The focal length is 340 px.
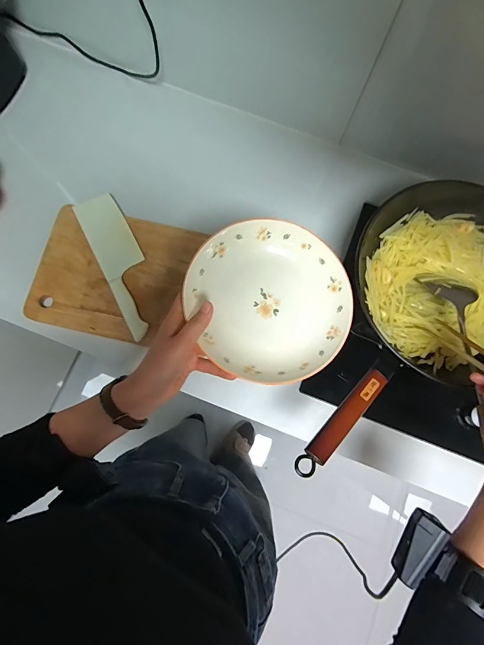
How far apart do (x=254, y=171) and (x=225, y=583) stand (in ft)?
4.210

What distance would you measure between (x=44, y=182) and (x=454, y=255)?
1140mm

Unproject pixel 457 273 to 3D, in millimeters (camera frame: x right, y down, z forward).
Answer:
(382, -88, 605)

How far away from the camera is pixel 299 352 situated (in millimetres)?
433

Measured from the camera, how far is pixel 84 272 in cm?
66.7

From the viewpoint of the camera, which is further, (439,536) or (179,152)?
(179,152)

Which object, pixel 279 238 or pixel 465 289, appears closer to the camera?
pixel 279 238

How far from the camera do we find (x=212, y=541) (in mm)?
416

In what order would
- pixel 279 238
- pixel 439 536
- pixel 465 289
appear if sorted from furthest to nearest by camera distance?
pixel 465 289 → pixel 279 238 → pixel 439 536

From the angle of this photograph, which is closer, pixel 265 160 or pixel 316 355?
pixel 316 355

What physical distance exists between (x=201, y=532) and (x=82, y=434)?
18.9 centimetres

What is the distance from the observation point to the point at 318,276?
45.1cm

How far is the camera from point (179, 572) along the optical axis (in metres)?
0.385

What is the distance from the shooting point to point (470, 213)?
0.605 m

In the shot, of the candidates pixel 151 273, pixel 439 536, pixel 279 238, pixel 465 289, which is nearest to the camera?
pixel 439 536

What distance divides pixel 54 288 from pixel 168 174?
0.779m

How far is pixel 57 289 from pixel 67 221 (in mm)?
141

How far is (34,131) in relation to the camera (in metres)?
0.904

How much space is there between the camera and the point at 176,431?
34.02 inches

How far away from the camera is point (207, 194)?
1.369m

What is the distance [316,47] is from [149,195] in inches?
28.63

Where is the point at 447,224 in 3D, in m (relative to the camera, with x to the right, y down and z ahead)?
(0.365, -0.174, 0.607)

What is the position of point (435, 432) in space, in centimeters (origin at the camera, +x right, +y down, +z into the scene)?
(37.9, 21.7, 67.0)
